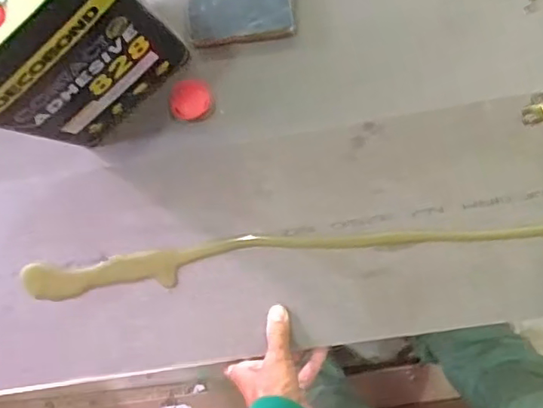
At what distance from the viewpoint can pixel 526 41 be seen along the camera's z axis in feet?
1.85

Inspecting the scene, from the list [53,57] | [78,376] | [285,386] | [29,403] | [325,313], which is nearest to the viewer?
[53,57]

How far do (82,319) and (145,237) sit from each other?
11.8cm

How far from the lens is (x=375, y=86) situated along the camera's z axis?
0.60 metres

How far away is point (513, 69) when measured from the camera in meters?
0.57

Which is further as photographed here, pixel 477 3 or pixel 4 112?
pixel 477 3

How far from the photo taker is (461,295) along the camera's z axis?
0.55m

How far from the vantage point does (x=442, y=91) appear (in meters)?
0.58

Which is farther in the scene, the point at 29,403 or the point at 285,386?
the point at 29,403

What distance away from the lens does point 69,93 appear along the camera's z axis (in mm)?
512

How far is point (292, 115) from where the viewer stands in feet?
1.98

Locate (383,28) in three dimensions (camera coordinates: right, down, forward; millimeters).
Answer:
(122, -191, 600)

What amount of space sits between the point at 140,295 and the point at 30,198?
0.18m

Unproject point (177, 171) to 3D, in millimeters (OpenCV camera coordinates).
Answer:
(-103, -36, 619)

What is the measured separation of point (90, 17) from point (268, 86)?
0.725 ft

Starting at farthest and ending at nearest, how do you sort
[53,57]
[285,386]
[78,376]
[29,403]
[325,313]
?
[29,403] > [78,376] > [325,313] > [285,386] > [53,57]

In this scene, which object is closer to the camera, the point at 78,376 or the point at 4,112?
the point at 4,112

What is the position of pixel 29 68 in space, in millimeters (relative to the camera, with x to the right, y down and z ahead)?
(-186, -104, 440)

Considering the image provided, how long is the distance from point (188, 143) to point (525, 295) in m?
0.39

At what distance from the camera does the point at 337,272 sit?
568 mm

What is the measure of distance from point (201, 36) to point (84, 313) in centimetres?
33.0

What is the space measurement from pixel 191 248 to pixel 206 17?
0.25 meters

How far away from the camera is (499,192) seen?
55.0cm
